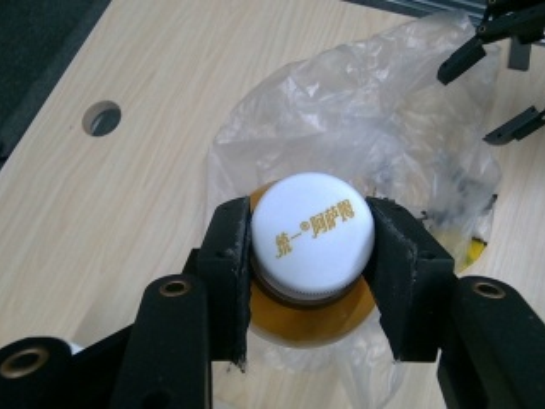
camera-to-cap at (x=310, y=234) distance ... 9 cm
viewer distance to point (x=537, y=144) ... 37 cm
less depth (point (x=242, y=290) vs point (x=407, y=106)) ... point (x=242, y=290)
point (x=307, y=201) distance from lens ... 9 cm
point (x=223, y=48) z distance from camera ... 46 cm
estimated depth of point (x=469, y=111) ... 38 cm
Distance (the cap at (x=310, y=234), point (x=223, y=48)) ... 42 cm
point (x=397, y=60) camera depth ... 38 cm
